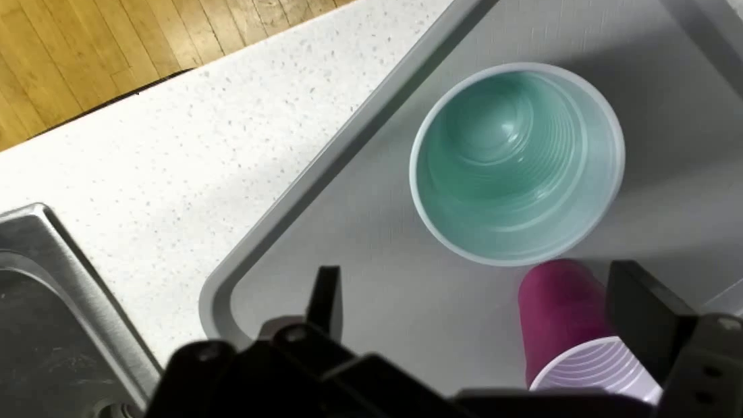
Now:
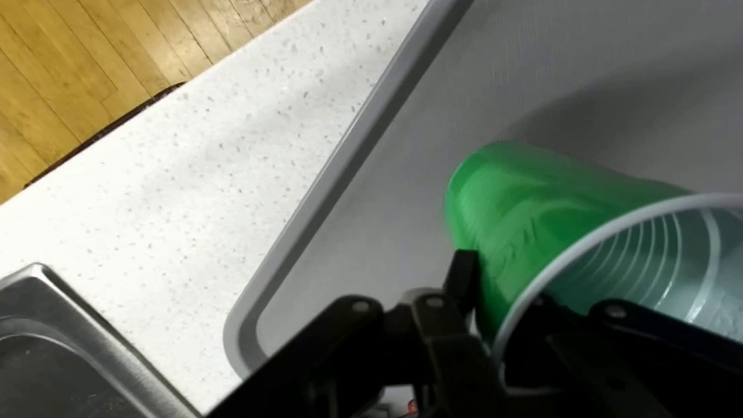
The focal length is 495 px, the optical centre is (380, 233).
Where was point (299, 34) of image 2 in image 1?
[315, 37]
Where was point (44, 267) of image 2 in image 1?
[46, 207]
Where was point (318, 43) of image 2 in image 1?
[331, 47]
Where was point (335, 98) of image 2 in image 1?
[338, 97]
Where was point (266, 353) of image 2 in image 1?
[237, 323]
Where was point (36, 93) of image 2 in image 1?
[48, 57]
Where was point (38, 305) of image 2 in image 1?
[32, 243]
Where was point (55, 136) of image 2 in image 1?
[59, 101]
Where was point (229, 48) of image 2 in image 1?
[244, 44]
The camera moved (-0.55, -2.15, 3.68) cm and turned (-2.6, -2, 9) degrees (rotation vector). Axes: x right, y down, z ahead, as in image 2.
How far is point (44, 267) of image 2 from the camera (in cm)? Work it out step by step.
In image 1: (46, 207)
Lens distortion: small
Without the rotation = (46, 207) rotated by (2.6, 2, -9) degrees = (69, 236)
Parallax in y = 236 − 267 = -31 px
Pixels from centre = 236 − 233 = 3 px
Depth = (focal length × move down − pixels from centre × move ahead) ÷ parallax = (495 × (-2.15) − 3 × 3.68) ÷ (-31) = (-1064.25 − 11.04) ÷ (-31) = -1075.29 ÷ (-31) = 34.7 cm
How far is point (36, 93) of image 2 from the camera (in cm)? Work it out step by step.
In image 1: (48, 57)
Lens distortion: small
Without the rotation = (48, 57) rotated by (2.6, 2, -9) degrees = (43, 89)
Parallax in x = 43 − 36 = 7 px, too small to triangulate
Depth ≈ 116.1 cm
